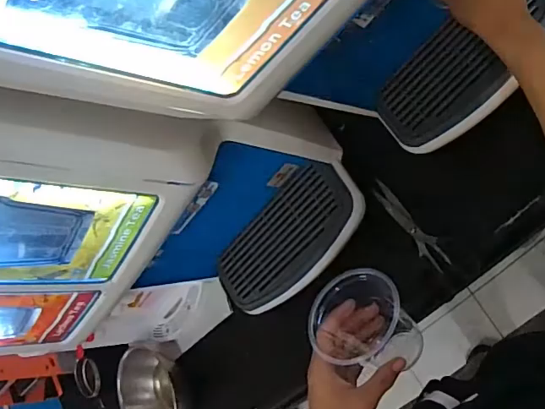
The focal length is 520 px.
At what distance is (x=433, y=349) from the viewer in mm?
1387

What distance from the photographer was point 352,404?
440 millimetres

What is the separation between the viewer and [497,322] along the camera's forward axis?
4.336ft

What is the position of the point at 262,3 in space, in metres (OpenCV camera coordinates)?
(-0.009, -0.121, 0.300)

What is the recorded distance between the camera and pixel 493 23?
1.208 feet

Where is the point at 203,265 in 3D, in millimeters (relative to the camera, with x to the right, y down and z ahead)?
(-109, 94, 805)

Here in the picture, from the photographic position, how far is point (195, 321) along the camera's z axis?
0.932m

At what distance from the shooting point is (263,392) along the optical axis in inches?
34.43

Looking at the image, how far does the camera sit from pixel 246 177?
0.694 meters

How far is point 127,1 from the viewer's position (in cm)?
25.2

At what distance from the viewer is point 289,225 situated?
0.726m
